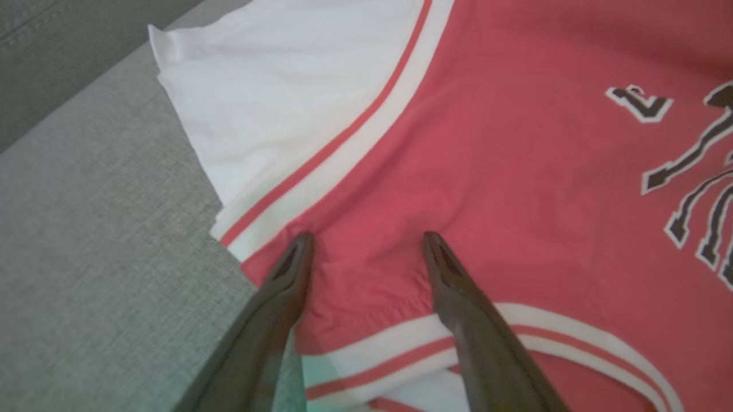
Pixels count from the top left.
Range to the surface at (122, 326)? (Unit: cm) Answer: about 9.4 centimetres
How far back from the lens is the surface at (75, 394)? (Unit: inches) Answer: about 3.5 inches
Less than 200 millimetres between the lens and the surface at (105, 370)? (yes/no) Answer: yes
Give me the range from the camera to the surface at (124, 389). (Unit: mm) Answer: about 91 millimetres
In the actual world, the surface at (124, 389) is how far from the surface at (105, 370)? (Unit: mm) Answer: about 9 millimetres
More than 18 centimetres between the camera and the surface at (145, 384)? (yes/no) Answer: no
